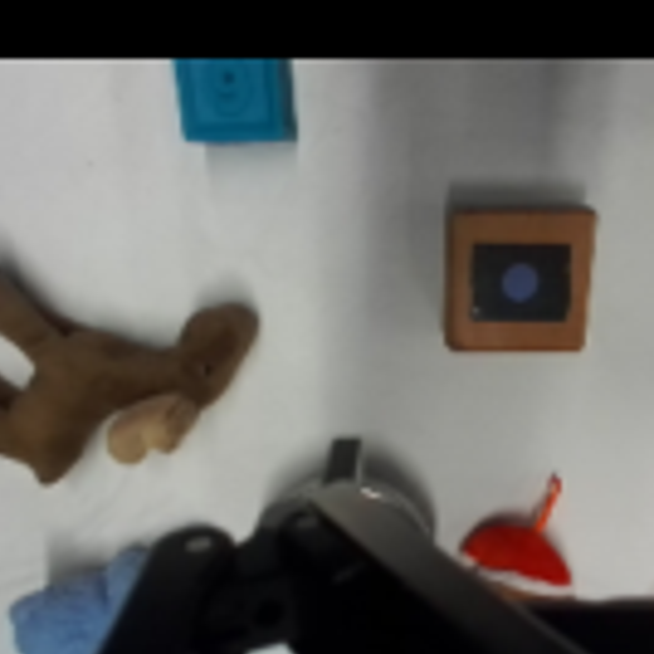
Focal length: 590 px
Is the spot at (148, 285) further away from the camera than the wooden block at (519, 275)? Yes
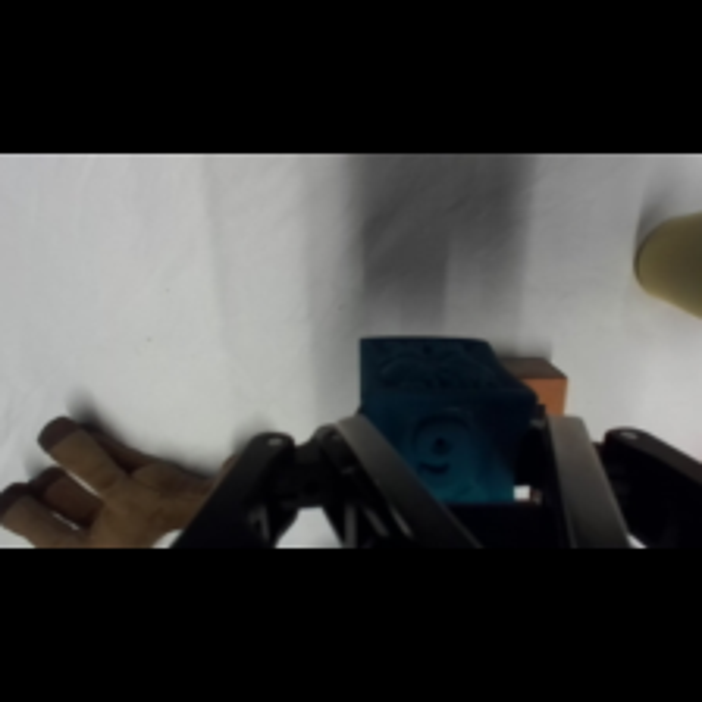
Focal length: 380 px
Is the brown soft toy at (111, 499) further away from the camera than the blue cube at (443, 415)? Yes
